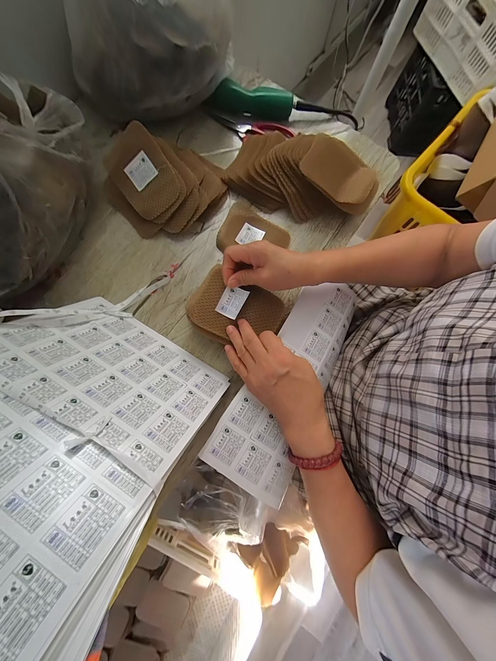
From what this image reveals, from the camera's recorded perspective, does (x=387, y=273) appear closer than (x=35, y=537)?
No

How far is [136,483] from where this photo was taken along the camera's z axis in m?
0.192

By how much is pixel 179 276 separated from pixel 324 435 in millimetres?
323

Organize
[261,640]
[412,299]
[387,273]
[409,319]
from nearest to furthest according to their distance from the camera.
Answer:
[409,319] → [387,273] → [412,299] → [261,640]

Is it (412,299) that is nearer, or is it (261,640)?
(412,299)

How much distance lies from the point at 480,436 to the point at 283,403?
16.0 cm

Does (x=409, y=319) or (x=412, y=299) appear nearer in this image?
(x=409, y=319)

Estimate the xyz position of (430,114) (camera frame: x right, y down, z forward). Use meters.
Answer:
(0.791, -0.942, 0.998)

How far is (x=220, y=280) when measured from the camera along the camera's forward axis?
34.2 centimetres

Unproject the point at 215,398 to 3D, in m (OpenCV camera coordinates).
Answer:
(-0.043, 0.091, 0.310)

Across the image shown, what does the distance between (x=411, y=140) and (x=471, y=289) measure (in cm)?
134.3

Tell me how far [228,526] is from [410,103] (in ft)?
6.252

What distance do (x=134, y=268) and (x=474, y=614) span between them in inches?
19.47

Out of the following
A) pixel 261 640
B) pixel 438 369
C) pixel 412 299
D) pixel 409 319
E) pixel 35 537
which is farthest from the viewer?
pixel 261 640

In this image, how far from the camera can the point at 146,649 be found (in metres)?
0.687

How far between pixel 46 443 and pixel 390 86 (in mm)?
2103

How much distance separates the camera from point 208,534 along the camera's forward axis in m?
0.616

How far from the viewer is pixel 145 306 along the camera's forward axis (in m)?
0.381

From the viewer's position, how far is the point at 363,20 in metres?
1.196

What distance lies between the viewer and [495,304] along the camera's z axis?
0.660 ft

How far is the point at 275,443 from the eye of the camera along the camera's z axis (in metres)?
0.297

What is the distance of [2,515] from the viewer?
15.5cm

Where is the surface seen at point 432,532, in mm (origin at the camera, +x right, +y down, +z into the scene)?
(135, 148, 168)
